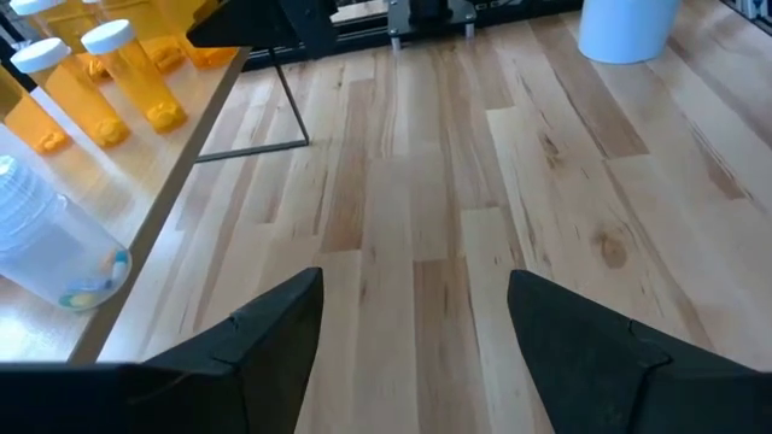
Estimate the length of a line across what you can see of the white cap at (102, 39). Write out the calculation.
Physical size: about 2.6 cm
Edge pixels: (86, 48), (130, 26)
Size in the image = sqrt((130 - 86)^2 + (48 - 26)^2) = 49 px
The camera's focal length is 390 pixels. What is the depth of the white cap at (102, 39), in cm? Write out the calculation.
Depth = focal length * physical size / size in the image = 390 * 2.6 / 49 = 20.7 cm
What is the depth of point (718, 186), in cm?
31.6
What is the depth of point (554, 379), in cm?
8.4
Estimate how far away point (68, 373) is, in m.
0.03
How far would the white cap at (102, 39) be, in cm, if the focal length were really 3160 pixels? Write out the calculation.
Depth = focal length * physical size / size in the image = 3160 * 2.6 / 49 = 167.7 cm
